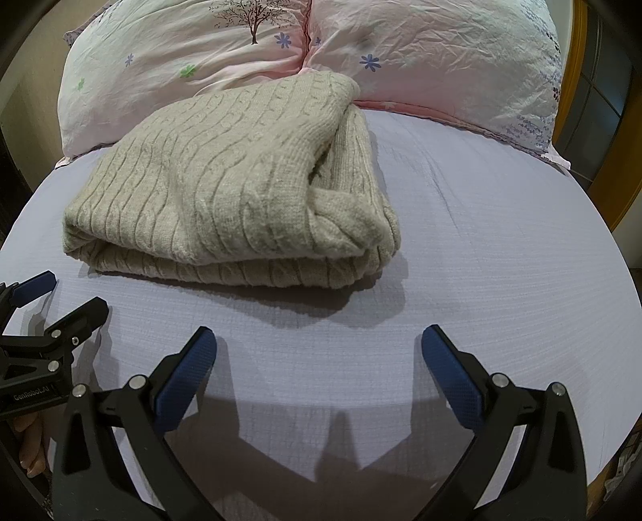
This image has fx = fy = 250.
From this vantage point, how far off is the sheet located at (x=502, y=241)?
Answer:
It's 16.3 centimetres away.
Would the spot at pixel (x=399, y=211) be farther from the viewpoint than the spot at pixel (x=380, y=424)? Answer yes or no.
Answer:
yes
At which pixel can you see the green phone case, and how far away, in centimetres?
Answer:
This image doesn't seem to have a green phone case in it.
